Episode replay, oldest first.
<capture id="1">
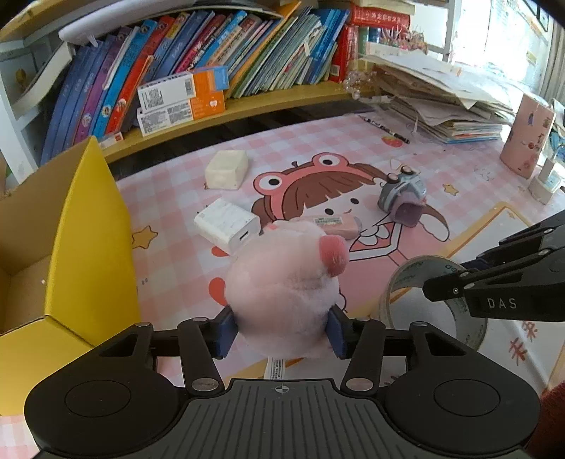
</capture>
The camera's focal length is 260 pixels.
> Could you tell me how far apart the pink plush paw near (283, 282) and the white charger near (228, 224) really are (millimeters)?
131 millimetres
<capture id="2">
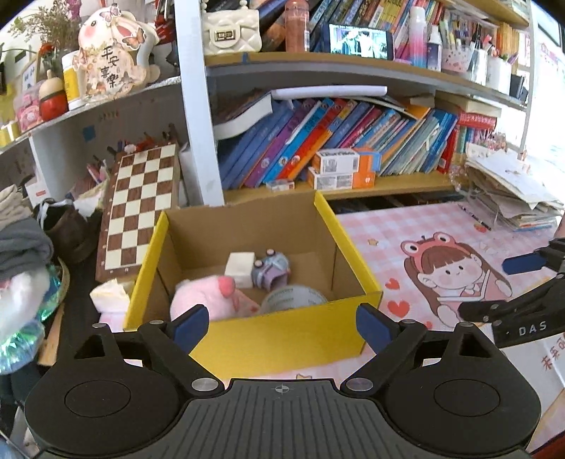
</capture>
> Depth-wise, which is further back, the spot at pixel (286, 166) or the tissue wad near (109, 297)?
the spot at pixel (286, 166)
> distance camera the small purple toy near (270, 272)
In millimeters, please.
367 millimetres
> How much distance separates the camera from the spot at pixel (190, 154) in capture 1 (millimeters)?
380 millimetres
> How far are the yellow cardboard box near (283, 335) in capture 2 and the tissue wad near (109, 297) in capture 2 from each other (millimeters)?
287 millimetres
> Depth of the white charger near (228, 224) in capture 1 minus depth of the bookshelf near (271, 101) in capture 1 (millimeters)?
-187 millimetres
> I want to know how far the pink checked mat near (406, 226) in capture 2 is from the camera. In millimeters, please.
513 millimetres
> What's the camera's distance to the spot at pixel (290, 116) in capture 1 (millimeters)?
599 millimetres
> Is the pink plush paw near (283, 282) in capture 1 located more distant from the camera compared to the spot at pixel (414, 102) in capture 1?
no
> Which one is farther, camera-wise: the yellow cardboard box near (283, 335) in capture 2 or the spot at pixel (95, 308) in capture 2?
the spot at pixel (95, 308) in capture 2
